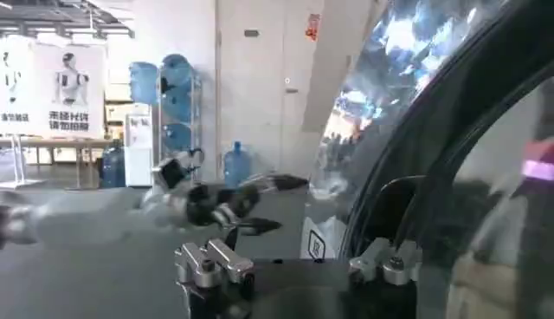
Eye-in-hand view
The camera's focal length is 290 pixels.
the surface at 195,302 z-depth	13.0 cm
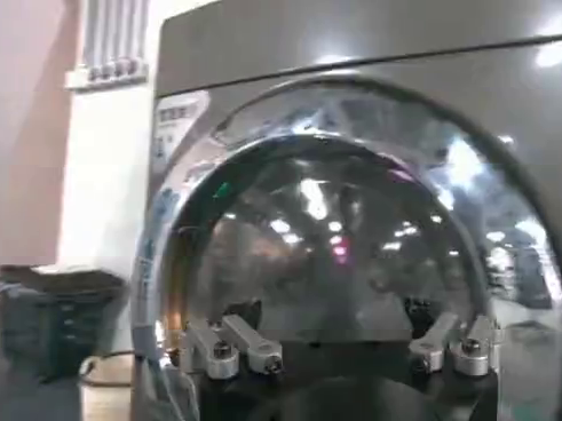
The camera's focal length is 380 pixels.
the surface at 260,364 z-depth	29.4 cm
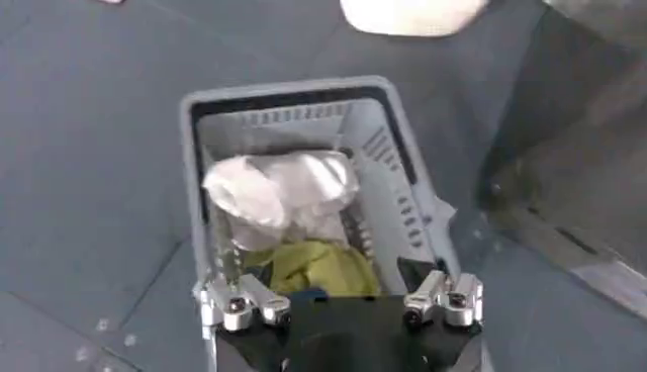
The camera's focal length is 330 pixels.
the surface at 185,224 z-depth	83.7 cm
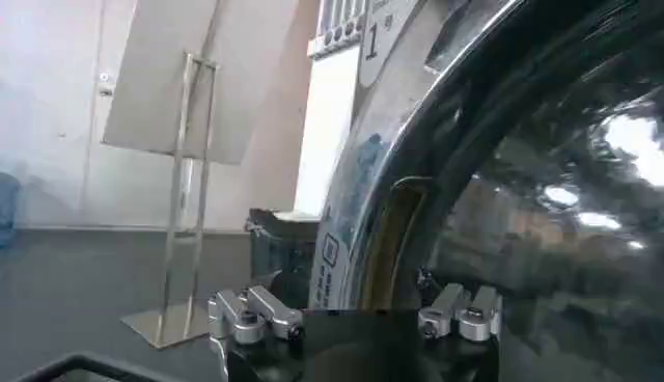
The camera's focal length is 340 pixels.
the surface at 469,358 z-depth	12.8 cm
